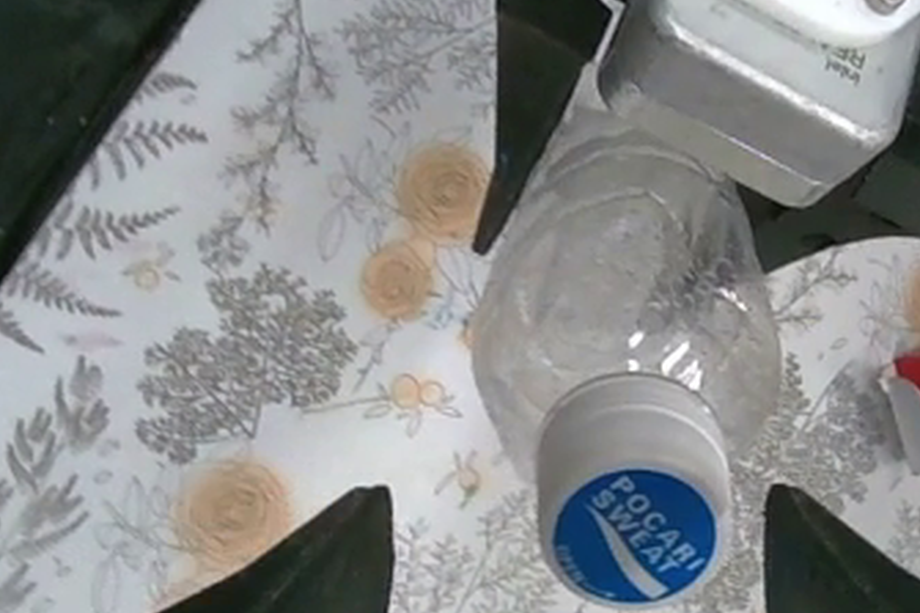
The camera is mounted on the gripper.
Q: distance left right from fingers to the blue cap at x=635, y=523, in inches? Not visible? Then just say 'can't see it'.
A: Roughly 0.4 inches to the right for the blue cap at x=635, y=523.
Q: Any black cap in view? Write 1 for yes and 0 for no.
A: 0
